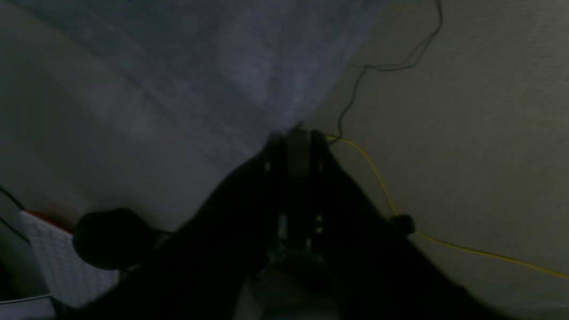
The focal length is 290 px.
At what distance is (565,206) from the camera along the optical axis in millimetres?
770

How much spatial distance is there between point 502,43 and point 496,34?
28mm

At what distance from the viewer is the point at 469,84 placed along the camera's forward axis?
718 mm

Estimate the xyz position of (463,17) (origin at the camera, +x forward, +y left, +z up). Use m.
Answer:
(0.658, -0.419, 0.332)

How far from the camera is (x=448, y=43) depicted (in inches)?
27.27

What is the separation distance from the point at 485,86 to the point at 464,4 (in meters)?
0.20

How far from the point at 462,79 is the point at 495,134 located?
178mm

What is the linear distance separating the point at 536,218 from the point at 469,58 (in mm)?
534

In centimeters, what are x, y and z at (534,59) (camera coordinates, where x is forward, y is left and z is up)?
(64.0, -57.7, 23.3)

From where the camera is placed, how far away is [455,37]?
681 mm

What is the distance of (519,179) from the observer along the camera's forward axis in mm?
783

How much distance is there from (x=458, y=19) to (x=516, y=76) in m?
0.20

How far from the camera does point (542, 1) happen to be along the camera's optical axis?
0.59 metres

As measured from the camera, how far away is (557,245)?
0.83 metres

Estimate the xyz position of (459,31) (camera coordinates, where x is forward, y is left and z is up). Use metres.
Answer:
(0.673, -0.418, 0.306)

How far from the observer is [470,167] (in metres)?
0.82

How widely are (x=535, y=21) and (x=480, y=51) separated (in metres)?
0.11

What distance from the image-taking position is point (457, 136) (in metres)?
0.79
